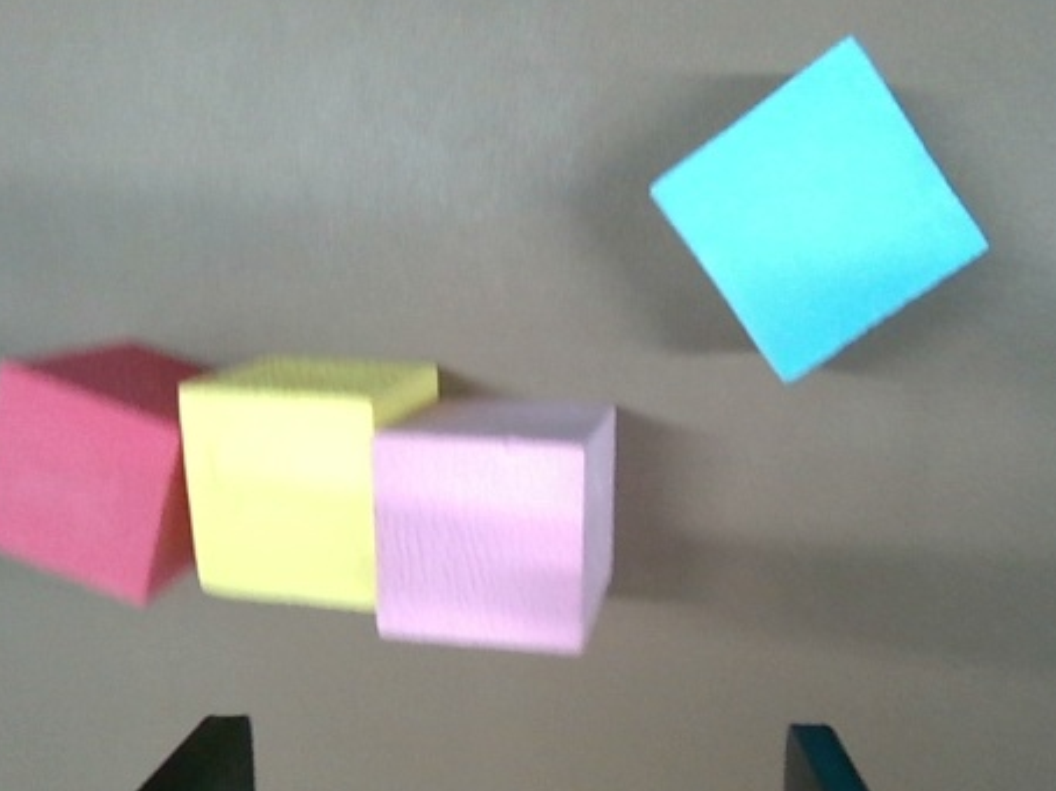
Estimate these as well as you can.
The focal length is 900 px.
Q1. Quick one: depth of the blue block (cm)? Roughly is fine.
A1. The camera sees the blue block at a depth of 22 centimetres.

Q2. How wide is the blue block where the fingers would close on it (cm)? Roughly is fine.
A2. The width across the blue block works out to 6 centimetres.

